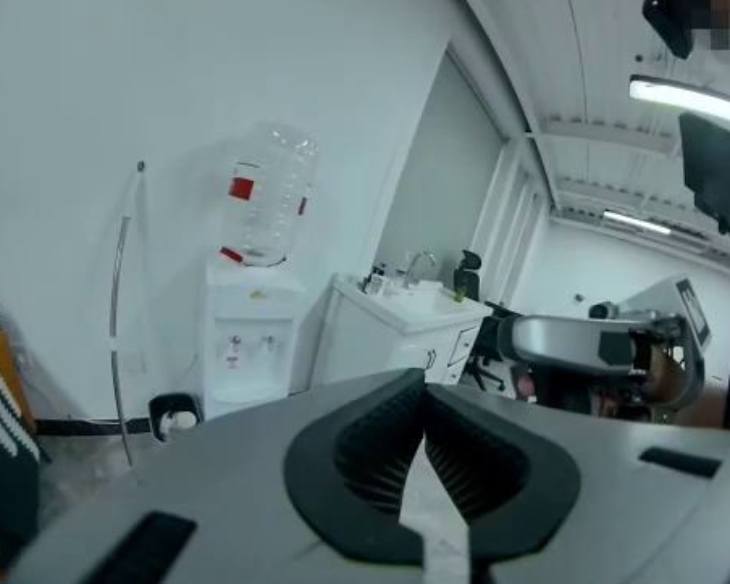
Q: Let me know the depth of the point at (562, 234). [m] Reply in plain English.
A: From where the picture was taken, the point at (562, 234) is about 4.082 metres away.
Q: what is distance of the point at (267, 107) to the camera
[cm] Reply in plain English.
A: The camera is separated from the point at (267, 107) by 76.8 centimetres.
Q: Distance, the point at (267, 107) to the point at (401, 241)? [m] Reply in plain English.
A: As the crow flies, the point at (267, 107) to the point at (401, 241) is 1.167 metres.
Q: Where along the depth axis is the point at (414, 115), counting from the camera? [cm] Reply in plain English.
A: The range from the camera to the point at (414, 115) is 116.8 centimetres.
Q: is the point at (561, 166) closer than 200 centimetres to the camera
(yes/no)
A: No.
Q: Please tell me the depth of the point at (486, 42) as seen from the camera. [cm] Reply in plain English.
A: From the viewpoint of this photo, the point at (486, 42) is 117.4 centimetres away.
